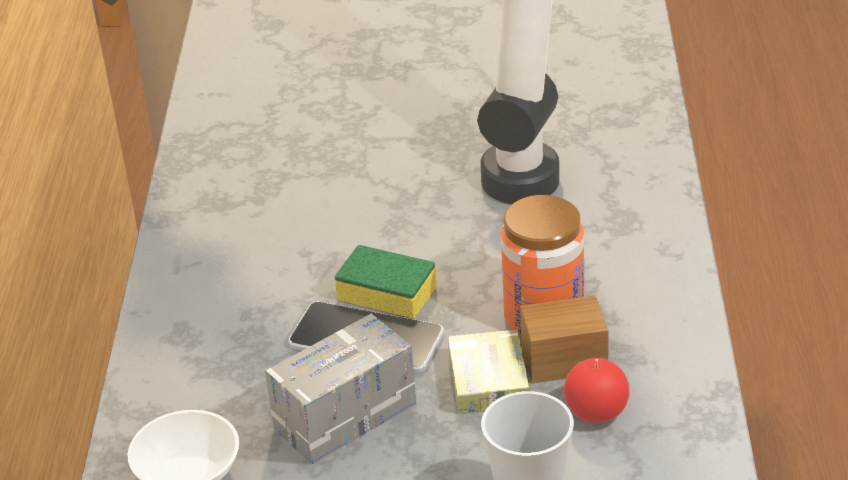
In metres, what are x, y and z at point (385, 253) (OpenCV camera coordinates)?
(-0.041, 0.014, 1.869)

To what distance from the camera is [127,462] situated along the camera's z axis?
1.688 m

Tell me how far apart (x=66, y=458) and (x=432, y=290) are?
0.815 metres

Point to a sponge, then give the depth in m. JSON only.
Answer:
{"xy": [386, 281], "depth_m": 1.831}

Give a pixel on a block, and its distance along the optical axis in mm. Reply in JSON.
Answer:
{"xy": [562, 336], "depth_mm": 1711}

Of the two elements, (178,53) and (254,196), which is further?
(178,53)

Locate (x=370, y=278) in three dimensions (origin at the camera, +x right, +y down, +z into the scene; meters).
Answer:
(-0.056, 0.040, 1.837)

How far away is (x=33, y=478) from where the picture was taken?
2274mm

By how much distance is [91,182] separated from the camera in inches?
104.64

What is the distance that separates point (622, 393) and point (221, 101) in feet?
2.481

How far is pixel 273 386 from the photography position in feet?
5.463

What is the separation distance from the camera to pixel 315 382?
1648 mm

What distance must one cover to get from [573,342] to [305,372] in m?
0.267

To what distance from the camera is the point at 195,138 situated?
212.6 centimetres

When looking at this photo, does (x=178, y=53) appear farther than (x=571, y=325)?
Yes

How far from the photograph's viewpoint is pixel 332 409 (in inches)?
65.03

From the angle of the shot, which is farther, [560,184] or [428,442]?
[560,184]

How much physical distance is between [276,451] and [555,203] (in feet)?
1.222

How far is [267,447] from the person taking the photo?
169.3cm
